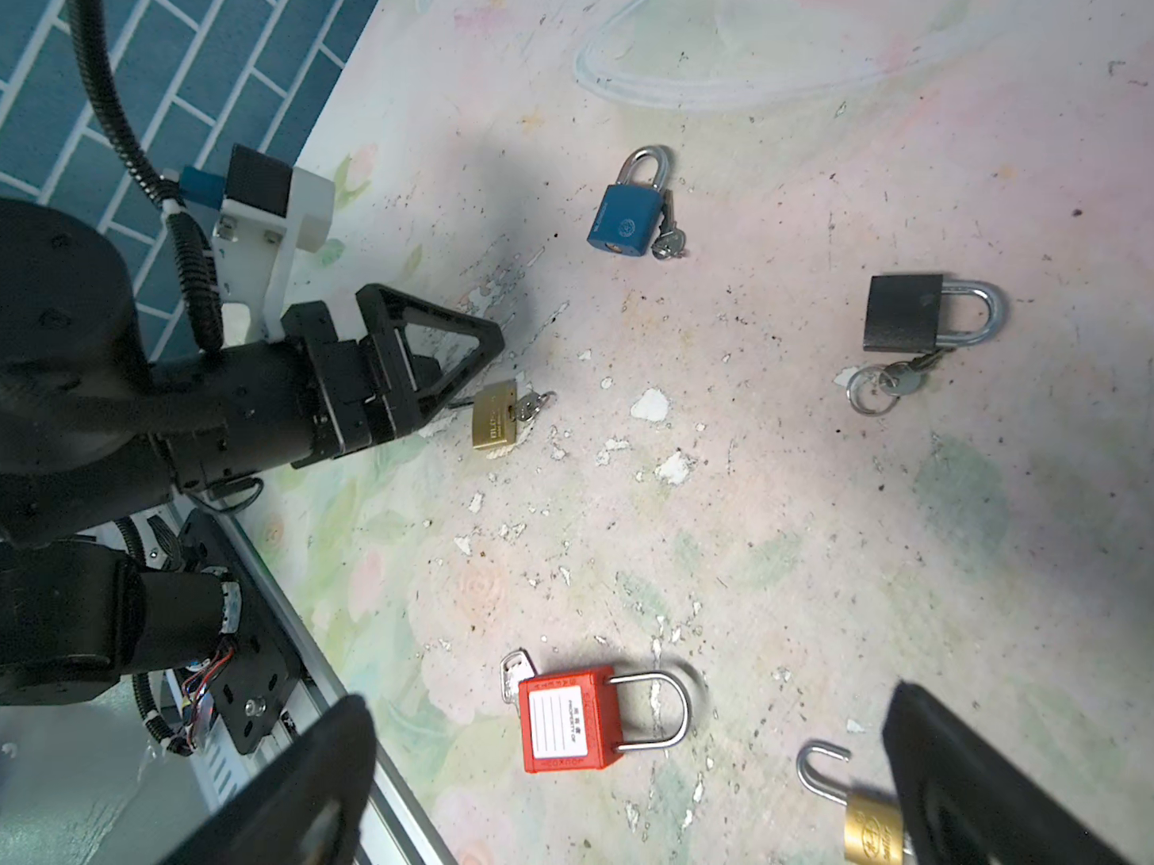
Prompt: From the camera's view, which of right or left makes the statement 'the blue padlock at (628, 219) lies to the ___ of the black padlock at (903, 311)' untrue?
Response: right

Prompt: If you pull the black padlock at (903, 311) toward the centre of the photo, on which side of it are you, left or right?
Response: left

